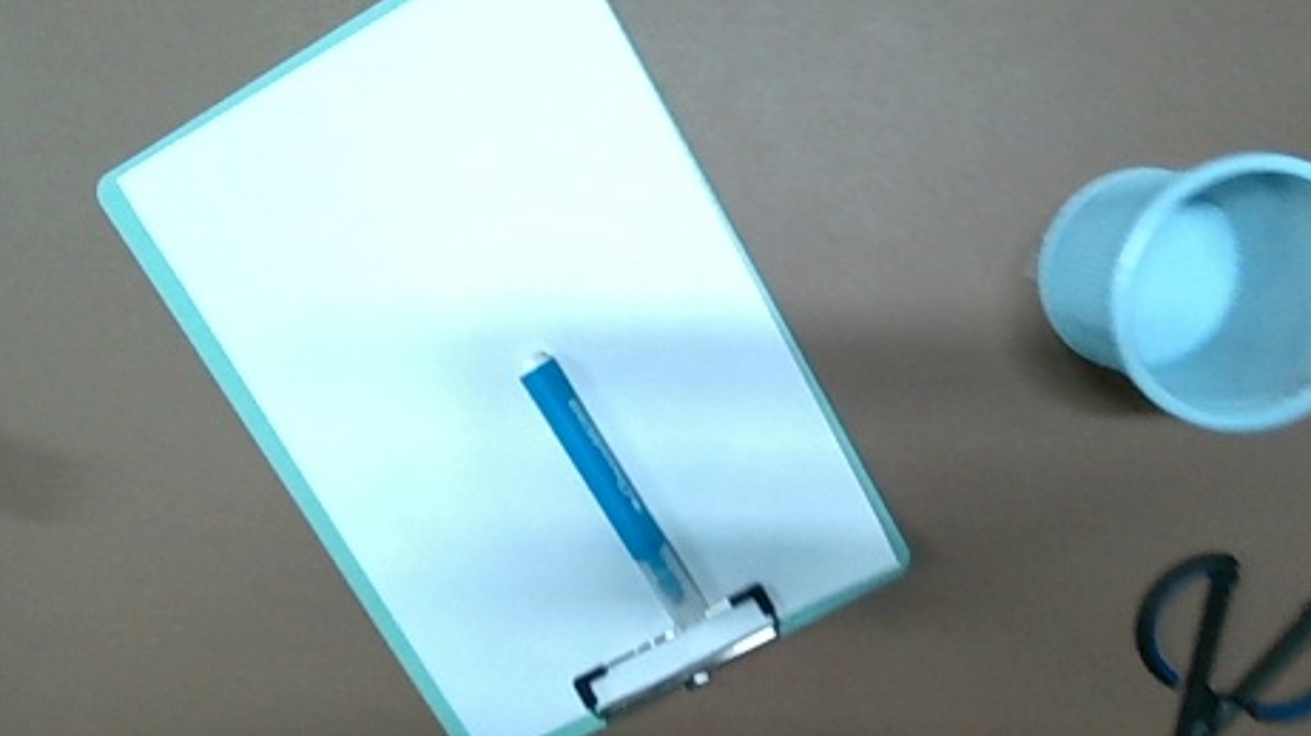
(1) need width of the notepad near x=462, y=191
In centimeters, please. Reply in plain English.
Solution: The physical width of the notepad near x=462, y=191 comes out to 22.1 cm.
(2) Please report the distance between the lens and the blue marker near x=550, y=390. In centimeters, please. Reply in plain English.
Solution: Along the camera's viewing axis, the blue marker near x=550, y=390 is 45.1 cm out.
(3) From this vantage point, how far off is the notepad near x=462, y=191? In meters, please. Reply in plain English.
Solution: The z-distance from the camera to the notepad near x=462, y=191 is 0.449 m.
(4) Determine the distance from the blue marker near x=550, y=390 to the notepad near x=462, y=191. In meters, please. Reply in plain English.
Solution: The distance of the blue marker near x=550, y=390 from the notepad near x=462, y=191 is about 0.089 m.
